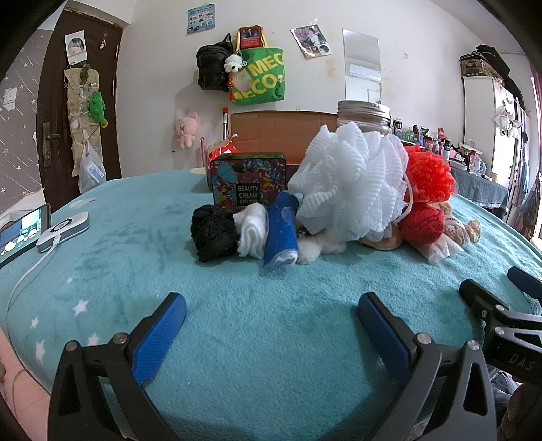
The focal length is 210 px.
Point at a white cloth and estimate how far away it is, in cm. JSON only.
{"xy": [251, 222], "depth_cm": 14.4}
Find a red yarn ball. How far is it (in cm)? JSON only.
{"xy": [422, 225], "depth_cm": 13.4}
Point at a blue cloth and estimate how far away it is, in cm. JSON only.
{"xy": [270, 356], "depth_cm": 8.4}
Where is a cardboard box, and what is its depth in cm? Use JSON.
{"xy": [287, 132], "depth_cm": 48.6}
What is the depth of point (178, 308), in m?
0.096
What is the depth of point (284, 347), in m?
0.089
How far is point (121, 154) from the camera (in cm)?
127.6
